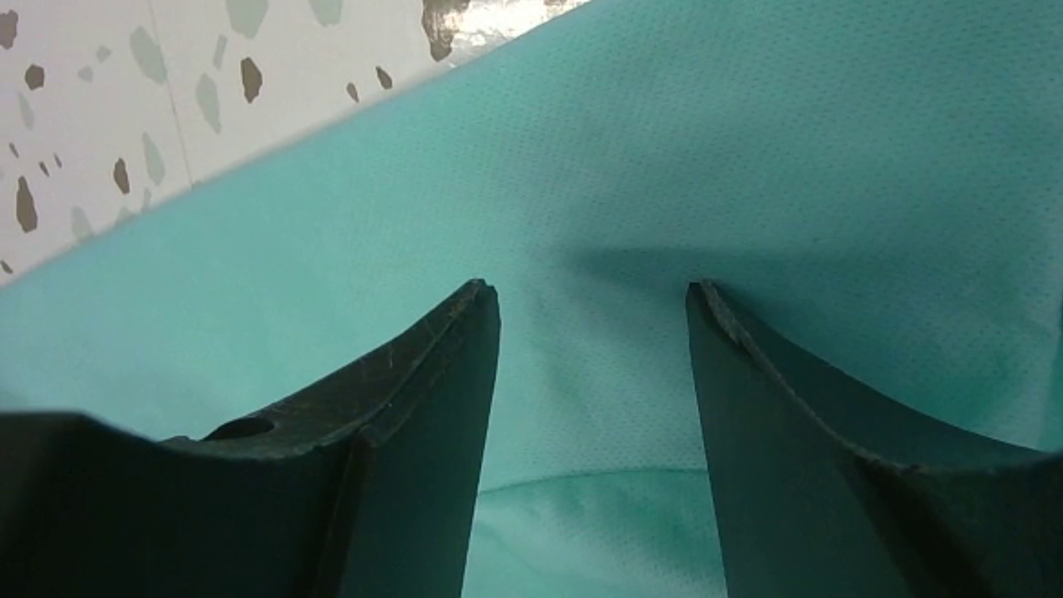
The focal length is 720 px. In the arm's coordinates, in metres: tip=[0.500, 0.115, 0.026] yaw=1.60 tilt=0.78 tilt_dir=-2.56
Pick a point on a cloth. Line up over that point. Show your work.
Cloth: pixel (845, 115)
Where the gripper would land: (608, 284)
Error right in the image ≈ 0.047 m
Error up in the image ≈ 0.040 m
Image right, in the arm's axes = (cos(yaw), sin(yaw)) = (cos(1.60), sin(1.60)) = (-0.029, 1.000)
Image up, in the arm's axes = (-sin(yaw), cos(yaw)) = (-1.000, -0.029)
Move = error right × image right + error up × image up = 0.047 × (-0.029, 1.000) + 0.040 × (-1.000, -0.029) = (-0.041, 0.046) m
Target = tip + move = (0.500, 0.115) + (-0.041, 0.046) = (0.459, 0.161) m
Distance to move = √((-0.041)² + 0.046²) = 0.062 m
Lined up before the move (within 0.02 m)? 0.062 ≥ 0.02, so no
